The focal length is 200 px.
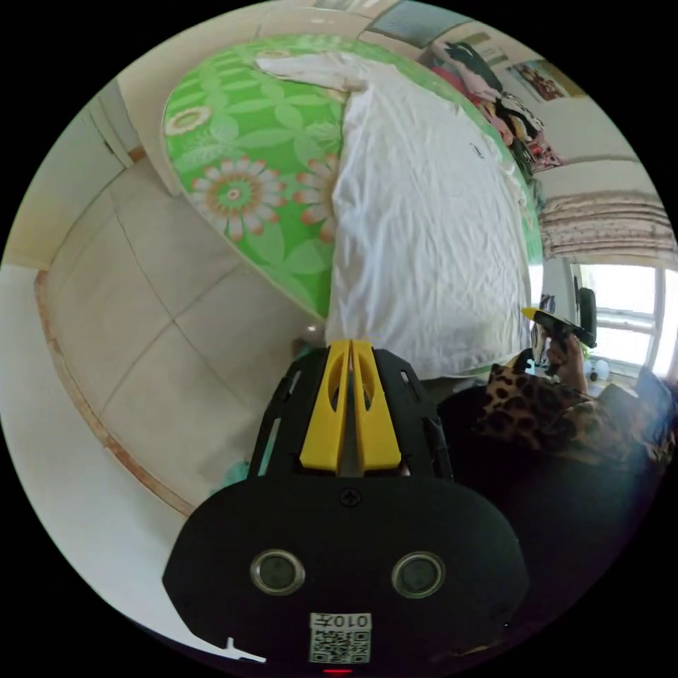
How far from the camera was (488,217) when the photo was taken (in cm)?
30.1

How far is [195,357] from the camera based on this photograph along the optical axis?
90.8 centimetres

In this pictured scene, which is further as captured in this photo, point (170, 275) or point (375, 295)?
point (170, 275)

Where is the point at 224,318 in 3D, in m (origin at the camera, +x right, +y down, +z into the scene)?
(-0.620, -0.141, 0.952)

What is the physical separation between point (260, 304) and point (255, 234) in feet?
3.03

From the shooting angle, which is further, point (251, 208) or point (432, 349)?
point (432, 349)

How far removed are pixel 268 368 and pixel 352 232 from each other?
39.54 inches

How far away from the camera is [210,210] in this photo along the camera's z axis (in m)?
0.14

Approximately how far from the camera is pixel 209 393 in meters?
0.96

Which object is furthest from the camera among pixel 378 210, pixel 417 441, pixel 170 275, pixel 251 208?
pixel 170 275

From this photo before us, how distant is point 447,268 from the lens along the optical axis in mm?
262

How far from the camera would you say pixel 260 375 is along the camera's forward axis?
3.489 feet

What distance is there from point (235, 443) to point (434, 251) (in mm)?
1374

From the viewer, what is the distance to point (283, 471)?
5.7 centimetres

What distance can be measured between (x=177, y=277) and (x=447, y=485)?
1.27 m

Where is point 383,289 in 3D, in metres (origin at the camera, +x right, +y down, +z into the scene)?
(0.051, -0.066, 0.229)

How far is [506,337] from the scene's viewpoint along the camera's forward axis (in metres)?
0.35

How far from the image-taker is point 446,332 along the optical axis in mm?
279

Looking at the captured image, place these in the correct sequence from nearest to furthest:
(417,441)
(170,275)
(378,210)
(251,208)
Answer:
(417,441)
(251,208)
(378,210)
(170,275)

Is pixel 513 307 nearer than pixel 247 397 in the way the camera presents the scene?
Yes

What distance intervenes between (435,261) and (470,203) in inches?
7.52

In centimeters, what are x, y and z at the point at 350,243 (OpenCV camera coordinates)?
(1.1, -11.2, 20.1)

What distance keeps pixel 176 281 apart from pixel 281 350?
2.374 feet
